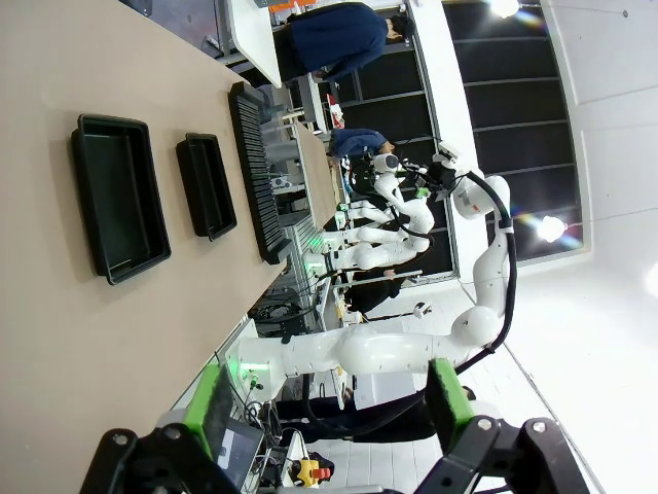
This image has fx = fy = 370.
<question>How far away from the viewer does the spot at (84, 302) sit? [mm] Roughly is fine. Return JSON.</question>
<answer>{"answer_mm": 333}</answer>
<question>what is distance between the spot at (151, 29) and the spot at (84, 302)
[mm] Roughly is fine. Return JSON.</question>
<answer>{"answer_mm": 467}</answer>
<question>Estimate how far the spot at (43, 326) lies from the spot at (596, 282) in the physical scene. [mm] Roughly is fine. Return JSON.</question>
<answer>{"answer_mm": 5238}</answer>
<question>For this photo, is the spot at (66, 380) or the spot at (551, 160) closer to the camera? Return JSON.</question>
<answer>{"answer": "spot at (66, 380)"}</answer>
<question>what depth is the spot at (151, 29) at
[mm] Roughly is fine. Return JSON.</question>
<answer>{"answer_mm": 502}</answer>
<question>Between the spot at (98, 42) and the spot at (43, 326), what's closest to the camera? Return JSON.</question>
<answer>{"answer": "spot at (43, 326)"}</answer>
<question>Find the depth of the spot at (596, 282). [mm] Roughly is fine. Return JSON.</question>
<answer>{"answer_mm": 3926}</answer>
